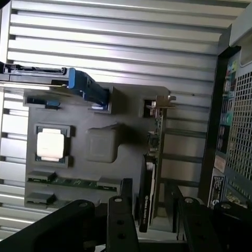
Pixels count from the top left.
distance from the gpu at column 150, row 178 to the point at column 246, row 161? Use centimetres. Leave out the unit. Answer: 10.5
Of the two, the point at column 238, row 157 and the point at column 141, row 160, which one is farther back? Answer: point at column 141, row 160
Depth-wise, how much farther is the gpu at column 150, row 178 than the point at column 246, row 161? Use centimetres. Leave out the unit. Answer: 3.8
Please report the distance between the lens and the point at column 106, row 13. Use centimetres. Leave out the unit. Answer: 32.3
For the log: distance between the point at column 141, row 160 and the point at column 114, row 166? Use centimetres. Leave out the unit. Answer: 4.4
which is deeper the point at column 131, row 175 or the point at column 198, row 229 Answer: point at column 131, row 175
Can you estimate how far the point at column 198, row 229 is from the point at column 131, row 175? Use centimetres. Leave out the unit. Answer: 24.7
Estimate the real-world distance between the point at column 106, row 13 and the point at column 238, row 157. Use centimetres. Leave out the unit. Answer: 27.9
